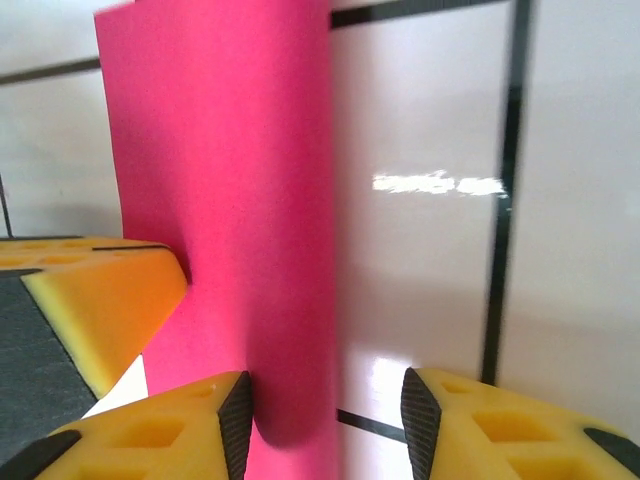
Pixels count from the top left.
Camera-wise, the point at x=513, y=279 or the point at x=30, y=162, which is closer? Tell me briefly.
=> The point at x=513, y=279, I think.
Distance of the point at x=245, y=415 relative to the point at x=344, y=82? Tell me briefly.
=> Roughly 3.2 in.
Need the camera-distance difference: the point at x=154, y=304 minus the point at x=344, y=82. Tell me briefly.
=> Estimated 0.9 in.
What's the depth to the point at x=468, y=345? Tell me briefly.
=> Close to 3.5 in.
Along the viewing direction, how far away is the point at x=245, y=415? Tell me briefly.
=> The depth is 3.7 in.
